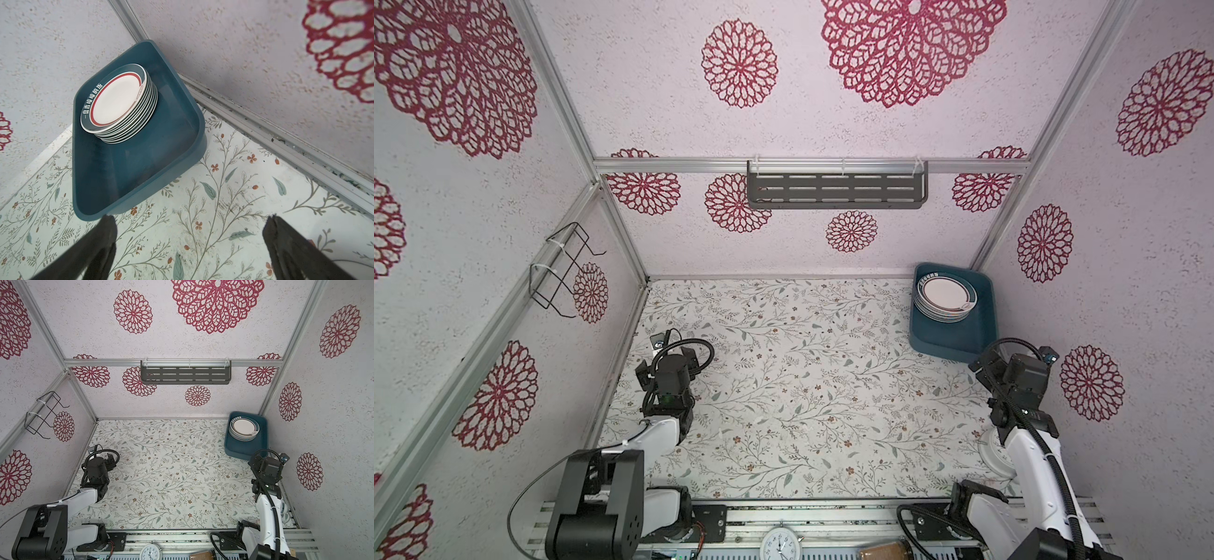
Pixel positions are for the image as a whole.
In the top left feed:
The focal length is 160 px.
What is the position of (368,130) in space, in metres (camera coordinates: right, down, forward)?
(0.212, -0.011, 0.172)

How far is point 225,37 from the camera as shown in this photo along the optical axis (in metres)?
0.239

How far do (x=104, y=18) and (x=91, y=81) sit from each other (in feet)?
0.536

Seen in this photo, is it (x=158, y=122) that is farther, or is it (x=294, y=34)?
(x=158, y=122)

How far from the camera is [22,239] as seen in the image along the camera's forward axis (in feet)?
1.238

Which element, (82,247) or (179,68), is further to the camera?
(179,68)

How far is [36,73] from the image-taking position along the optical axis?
1.323 ft

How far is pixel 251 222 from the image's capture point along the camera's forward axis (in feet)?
0.708

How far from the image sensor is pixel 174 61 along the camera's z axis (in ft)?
1.524

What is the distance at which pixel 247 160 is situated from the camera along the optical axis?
0.251 m

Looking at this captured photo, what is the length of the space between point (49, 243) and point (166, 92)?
39.3 cm

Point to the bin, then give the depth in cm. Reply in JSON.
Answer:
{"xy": [141, 155], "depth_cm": 34.0}

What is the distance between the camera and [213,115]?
1.025ft

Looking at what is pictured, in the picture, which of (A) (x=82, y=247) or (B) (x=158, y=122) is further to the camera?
(B) (x=158, y=122)

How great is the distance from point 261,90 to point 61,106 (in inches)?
21.14

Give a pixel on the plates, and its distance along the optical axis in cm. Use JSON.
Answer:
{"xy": [119, 102], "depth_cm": 38.1}

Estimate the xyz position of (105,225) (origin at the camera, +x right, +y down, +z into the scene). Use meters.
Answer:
(-0.043, 0.043, 0.087)

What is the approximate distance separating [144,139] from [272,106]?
0.874 ft

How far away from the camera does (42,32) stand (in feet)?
1.225
